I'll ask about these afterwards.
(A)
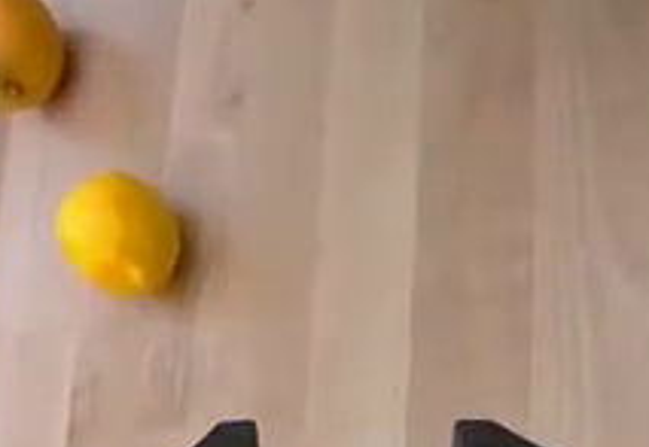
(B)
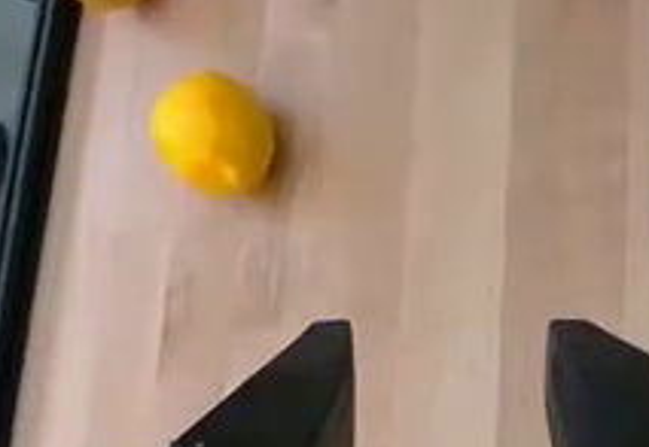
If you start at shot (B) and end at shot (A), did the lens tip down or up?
up

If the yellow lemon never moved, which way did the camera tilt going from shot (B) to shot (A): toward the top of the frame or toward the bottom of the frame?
toward the top of the frame

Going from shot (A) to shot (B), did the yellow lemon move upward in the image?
yes

